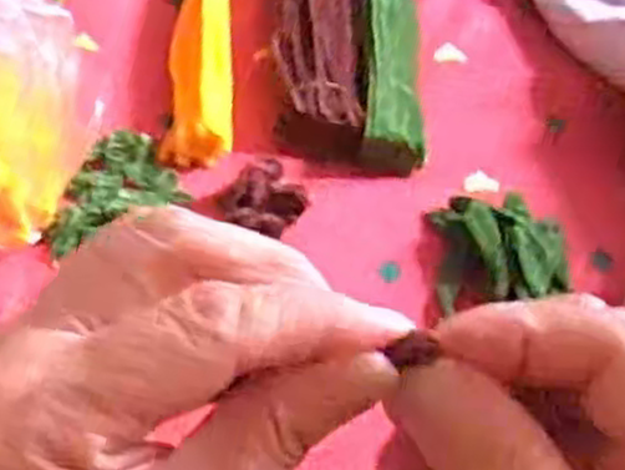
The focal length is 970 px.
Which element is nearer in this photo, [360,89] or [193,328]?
[193,328]

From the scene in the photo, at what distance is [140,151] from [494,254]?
0.265 m

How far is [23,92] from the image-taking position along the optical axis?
0.576 metres

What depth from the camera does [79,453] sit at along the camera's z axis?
0.578 feet

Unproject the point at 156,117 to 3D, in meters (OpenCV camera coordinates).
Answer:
(-0.126, -0.094, 0.779)

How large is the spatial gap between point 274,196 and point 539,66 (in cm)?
28.5

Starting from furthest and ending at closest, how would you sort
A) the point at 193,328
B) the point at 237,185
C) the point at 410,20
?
the point at 410,20, the point at 237,185, the point at 193,328

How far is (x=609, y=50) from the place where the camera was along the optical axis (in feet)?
2.620

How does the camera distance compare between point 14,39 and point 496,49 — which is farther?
point 496,49

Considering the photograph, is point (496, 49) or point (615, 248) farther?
point (496, 49)

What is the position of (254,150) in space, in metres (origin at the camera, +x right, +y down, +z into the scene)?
(-0.044, -0.065, 0.745)

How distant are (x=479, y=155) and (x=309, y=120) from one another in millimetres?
150

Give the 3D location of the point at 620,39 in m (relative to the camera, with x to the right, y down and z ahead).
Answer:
(0.243, -0.155, 0.796)

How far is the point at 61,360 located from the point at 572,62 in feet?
2.373

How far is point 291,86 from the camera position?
0.743 meters

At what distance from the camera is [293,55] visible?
76.7 centimetres

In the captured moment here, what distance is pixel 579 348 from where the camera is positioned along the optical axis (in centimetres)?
19.9

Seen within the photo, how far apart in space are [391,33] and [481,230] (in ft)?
0.630

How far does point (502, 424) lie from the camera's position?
0.653ft

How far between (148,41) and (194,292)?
0.665 m

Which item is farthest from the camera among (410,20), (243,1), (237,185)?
(243,1)

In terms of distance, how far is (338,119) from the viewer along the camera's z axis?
734 mm

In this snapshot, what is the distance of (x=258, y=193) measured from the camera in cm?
70.7
